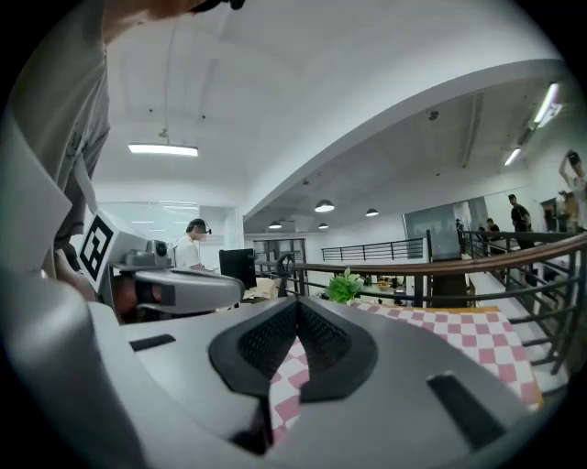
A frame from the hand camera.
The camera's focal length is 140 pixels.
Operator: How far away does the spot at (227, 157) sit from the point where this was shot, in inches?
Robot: 124.9 in
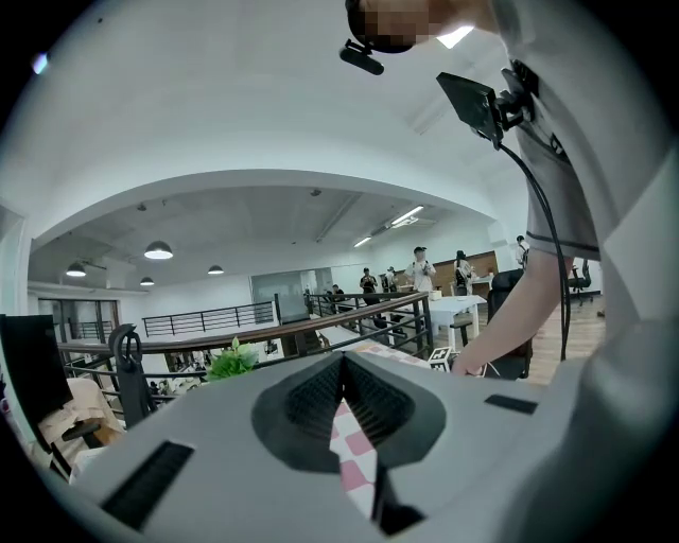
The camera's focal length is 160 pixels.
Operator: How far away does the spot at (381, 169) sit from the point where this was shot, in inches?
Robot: 61.4 in
